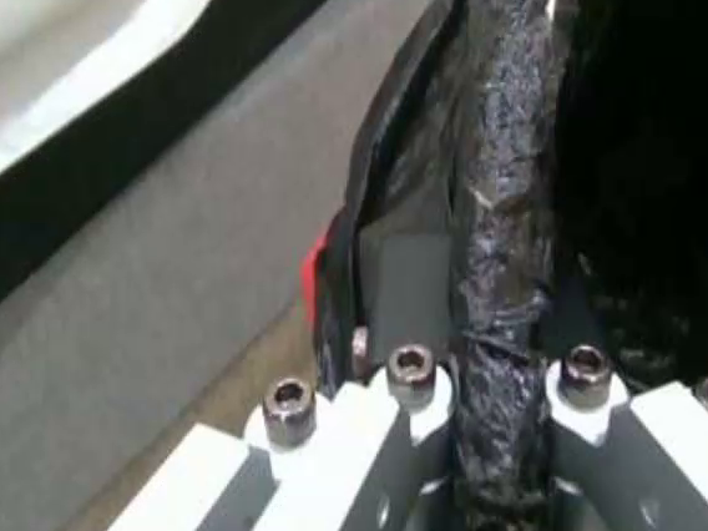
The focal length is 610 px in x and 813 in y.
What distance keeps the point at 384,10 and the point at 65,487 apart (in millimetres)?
344

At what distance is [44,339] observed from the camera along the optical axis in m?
0.373

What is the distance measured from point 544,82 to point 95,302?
0.346 m

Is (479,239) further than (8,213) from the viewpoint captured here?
No

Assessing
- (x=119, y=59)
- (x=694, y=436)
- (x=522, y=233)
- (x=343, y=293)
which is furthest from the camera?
(x=119, y=59)

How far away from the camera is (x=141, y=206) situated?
1.238 ft

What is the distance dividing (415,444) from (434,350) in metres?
0.013

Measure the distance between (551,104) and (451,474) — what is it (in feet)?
0.156

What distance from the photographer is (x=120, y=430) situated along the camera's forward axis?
44.7cm

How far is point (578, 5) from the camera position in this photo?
0.100 metres

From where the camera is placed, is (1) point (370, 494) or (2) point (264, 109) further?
(2) point (264, 109)

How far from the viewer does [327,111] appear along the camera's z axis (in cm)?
46.7

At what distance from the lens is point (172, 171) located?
1.256 feet

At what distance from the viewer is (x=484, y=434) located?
92mm

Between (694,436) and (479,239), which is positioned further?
(479,239)

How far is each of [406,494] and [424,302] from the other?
2.5cm

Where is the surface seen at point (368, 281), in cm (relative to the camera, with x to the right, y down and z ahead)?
(0.3, 0.2, 12.4)

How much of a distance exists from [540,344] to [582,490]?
0.018m

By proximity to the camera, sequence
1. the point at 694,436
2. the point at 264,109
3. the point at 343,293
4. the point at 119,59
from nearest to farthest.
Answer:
the point at 694,436, the point at 343,293, the point at 119,59, the point at 264,109

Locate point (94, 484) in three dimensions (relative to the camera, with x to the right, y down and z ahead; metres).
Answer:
(-0.181, 0.114, 0.453)

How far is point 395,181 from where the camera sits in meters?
0.138

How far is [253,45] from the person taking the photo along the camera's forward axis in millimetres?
395

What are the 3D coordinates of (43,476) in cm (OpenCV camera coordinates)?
(-20.0, 10.2, 42.0)
